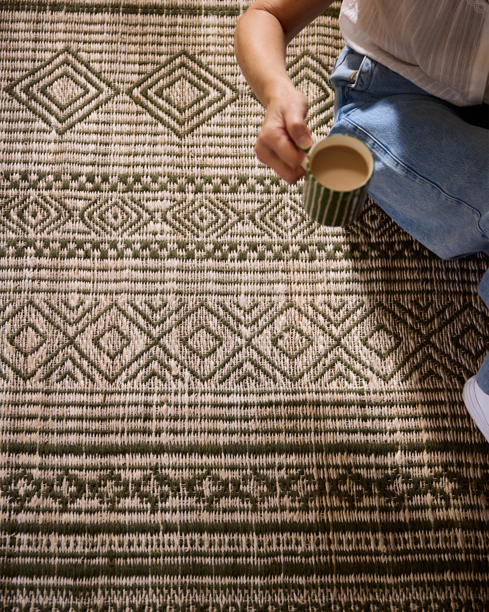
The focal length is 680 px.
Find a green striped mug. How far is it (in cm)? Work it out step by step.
Position in the image: (337, 179)
Opposite edges: (328, 224), (344, 134)
Apparent size = sqrt((344 - 328)^2 + (224 - 134)^2) = 91 px
True size ≈ 11.0 cm
Distance = focal length * true size / apparent size = 680 * 11.0 / 91 = 82.2 cm
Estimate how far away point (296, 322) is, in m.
1.115
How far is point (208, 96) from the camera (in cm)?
121.2
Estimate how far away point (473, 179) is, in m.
0.884
